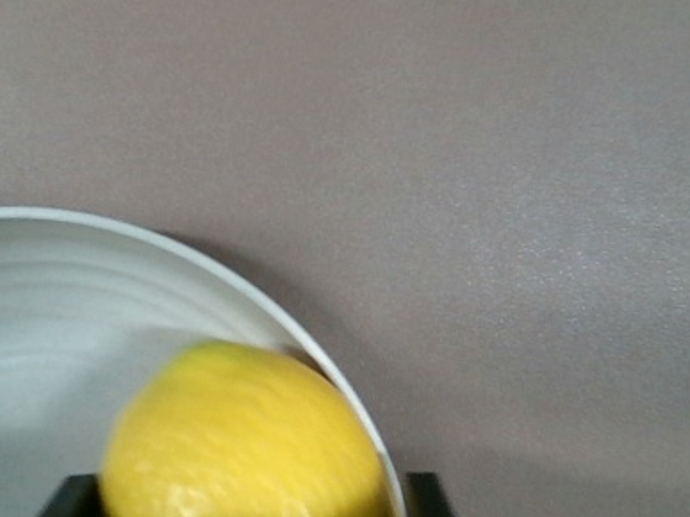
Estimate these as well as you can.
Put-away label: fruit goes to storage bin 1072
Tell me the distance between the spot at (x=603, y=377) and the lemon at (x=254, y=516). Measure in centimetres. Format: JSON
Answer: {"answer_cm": 10.7}
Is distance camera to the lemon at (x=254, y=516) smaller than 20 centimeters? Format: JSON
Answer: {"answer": true}
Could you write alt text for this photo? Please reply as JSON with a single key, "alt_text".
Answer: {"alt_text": "A yellow lemon in a pale round dish on a plain greyish-brown surface, with dark gripper tips at the bottom edge."}
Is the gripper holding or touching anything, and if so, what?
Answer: Seemingly the yellow fruit, between its jaws
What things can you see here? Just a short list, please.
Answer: Lemon, pale round dish, dark gripper tips, greyish-brown surface
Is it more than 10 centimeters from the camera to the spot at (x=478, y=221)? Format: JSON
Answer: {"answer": true}
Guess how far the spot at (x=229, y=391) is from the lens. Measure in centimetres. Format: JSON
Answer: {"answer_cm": 14.2}
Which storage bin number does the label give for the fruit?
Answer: The label says the fruit goes to storage bin 1072.
